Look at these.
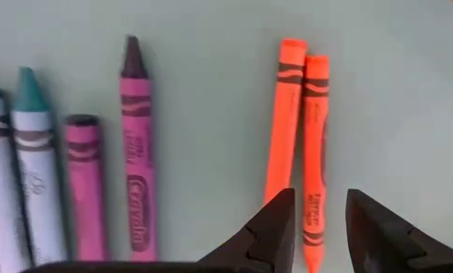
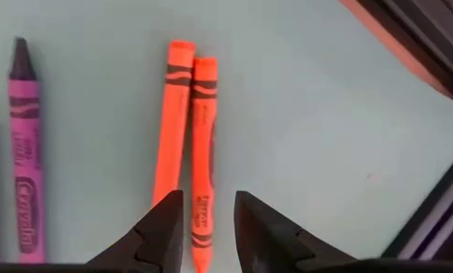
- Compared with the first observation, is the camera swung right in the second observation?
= yes
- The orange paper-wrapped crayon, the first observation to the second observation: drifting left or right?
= left
